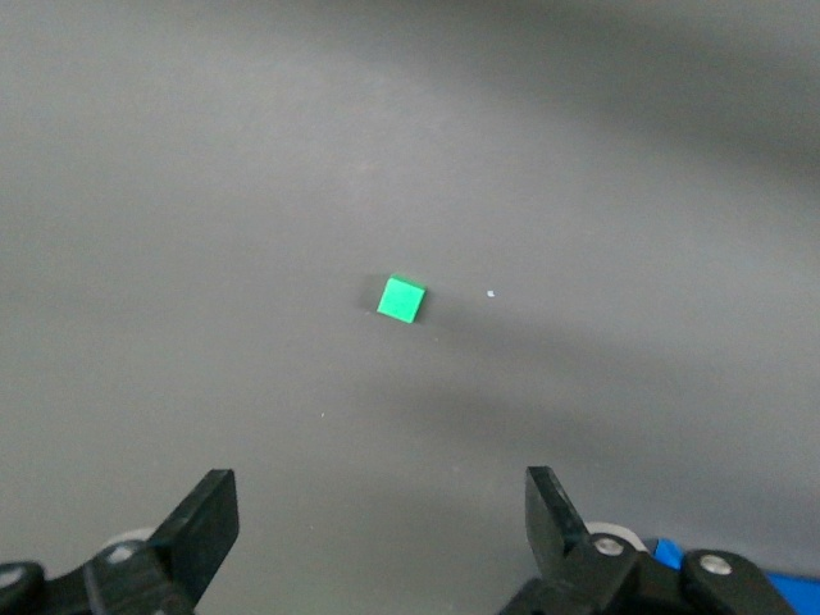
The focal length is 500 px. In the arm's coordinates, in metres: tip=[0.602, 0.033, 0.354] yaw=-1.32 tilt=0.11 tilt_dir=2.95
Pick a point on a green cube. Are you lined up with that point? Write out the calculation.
Green cube: at (402, 295)
Going straight down, the gripper lands at: (421, 307)
Error right in the picture ≈ -0.017 m
Error up in the picture ≈ 0.016 m
Picture right, in the arm's axes = (cos(yaw), sin(yaw)) = (cos(-1.32), sin(-1.32)) = (0.248, -0.969)
Picture up, in the arm's axes = (-sin(yaw), cos(yaw)) = (0.969, 0.248)
Move = error right · picture right + error up · picture up = -0.017 · (0.248, -0.969) + 0.016 · (0.969, 0.248) = (0.011, 0.020) m
Goal = tip + move = (0.602, 0.033) + (0.011, 0.020) = (0.613, 0.053) m
Length of the move = √(0.011² + 0.020²) = 0.023 m
Lined up (within 0.02 m)? 0.023 ≥ 0.02, so no
